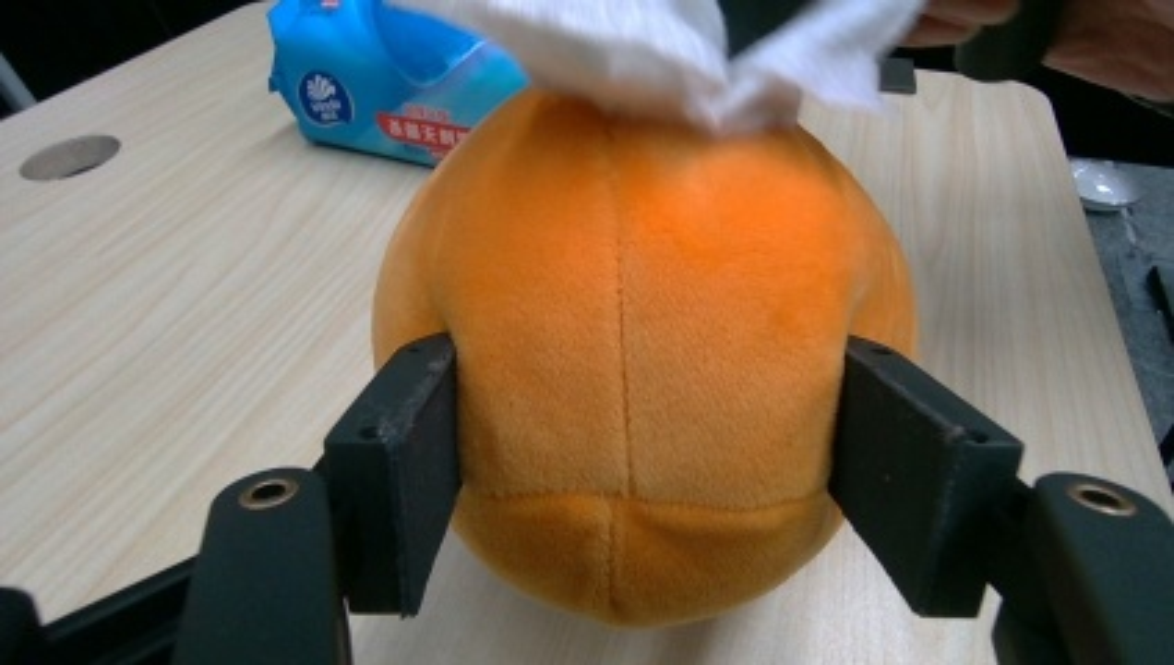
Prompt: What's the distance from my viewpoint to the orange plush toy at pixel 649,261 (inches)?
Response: It's about 3.0 inches away.

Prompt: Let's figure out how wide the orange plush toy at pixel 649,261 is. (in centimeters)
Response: 7.4 centimeters, roughly.

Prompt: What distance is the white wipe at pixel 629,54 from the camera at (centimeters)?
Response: The white wipe at pixel 629,54 sits about 8.3 centimeters away.

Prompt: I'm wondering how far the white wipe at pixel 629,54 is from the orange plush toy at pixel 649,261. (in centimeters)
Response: The distance is about 3.0 centimeters.

